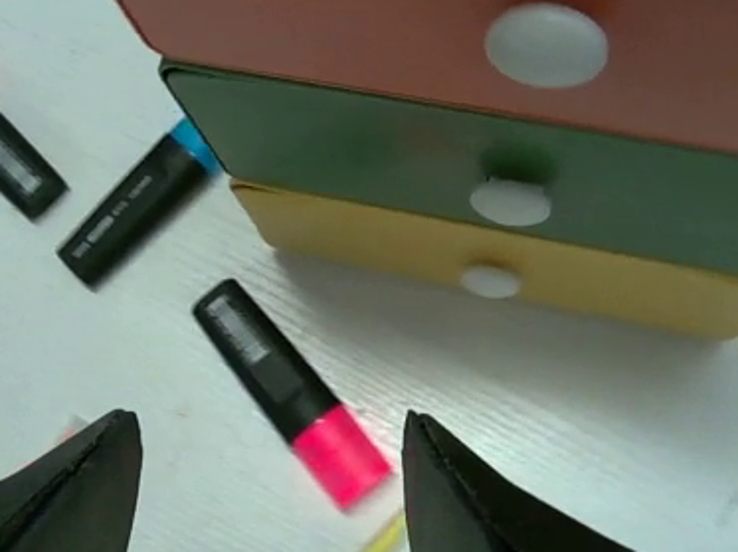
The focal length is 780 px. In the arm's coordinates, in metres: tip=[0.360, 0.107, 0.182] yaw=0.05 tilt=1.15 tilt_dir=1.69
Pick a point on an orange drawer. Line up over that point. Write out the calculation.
Orange drawer: at (493, 264)
Where the gripper would land: (346, 491)
Error right in the image ≈ 0.056 m
Error up in the image ≈ 0.078 m
Image right, in the arm's axes = (cos(yaw), sin(yaw)) = (cos(0.05), sin(0.05)) = (0.999, 0.050)
Image up, in the arm's axes = (-sin(yaw), cos(yaw)) = (-0.050, 0.999)
Move = error right × image right + error up × image up = 0.056 × (0.999, 0.050) + 0.078 × (-0.050, 0.999) = (0.052, 0.081) m
Goal = tip + move = (0.360, 0.107) + (0.052, 0.081) = (0.412, 0.188) m
Distance to move = √(0.052² + 0.081²) = 0.096 m
Lined up before moving (within 0.02 m)? 0.096 ≥ 0.02, so no
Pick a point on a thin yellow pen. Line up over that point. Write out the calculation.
Thin yellow pen: at (378, 551)
Where the gripper would land: (346, 491)
Error right in the image ≈ 0.011 m
Error up in the image ≈ -0.022 m
Image right, in the arm's axes = (cos(yaw), sin(yaw)) = (cos(0.05), sin(0.05)) = (0.999, 0.050)
Image up, in the arm's axes = (-sin(yaw), cos(yaw)) = (-0.050, 0.999)
Move = error right × image right + error up × image up = 0.011 × (0.999, 0.050) + (-0.022) × (-0.050, 0.999) = (0.012, -0.021) m
Goal = tip + move = (0.360, 0.107) + (0.012, -0.021) = (0.372, 0.086) m
Distance to move = √(0.012² + (-0.021)²) = 0.024 m
Lined up before moving (within 0.02 m)? 0.024 ≥ 0.02, so no
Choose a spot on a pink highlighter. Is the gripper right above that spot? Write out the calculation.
Pink highlighter: at (299, 404)
Where the gripper would land: (346, 491)
Error right in the image ≈ -0.018 m
Error up in the image ≈ 0.034 m
Image right, in the arm's axes = (cos(yaw), sin(yaw)) = (cos(0.05), sin(0.05)) = (0.999, 0.050)
Image up, in the arm's axes = (-sin(yaw), cos(yaw)) = (-0.050, 0.999)
Move = error right × image right + error up × image up = -0.018 × (0.999, 0.050) + 0.034 × (-0.050, 0.999) = (-0.020, 0.033) m
Goal = tip + move = (0.360, 0.107) + (-0.020, 0.033) = (0.340, 0.140) m
Distance to move = √((-0.020)² + 0.033²) = 0.039 m
Lined up (within 0.02 m)? 0.039 ≥ 0.02, so no
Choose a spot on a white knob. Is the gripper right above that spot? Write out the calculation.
White knob: at (547, 46)
Where the gripper would land: (346, 491)
Error right in the image ≈ 0.052 m
Error up in the image ≈ 0.064 m
Image right, in the arm's axes = (cos(yaw), sin(yaw)) = (cos(0.05), sin(0.05)) = (0.999, 0.050)
Image up, in the arm's axes = (-sin(yaw), cos(yaw)) = (-0.050, 0.999)
Move = error right × image right + error up × image up = 0.052 × (0.999, 0.050) + 0.064 × (-0.050, 0.999) = (0.049, 0.067) m
Goal = tip + move = (0.360, 0.107) + (0.049, 0.067) = (0.409, 0.174) m
Distance to move = √(0.049² + 0.067²) = 0.083 m
Lined up (within 0.02 m)? 0.083 ≥ 0.02, so no
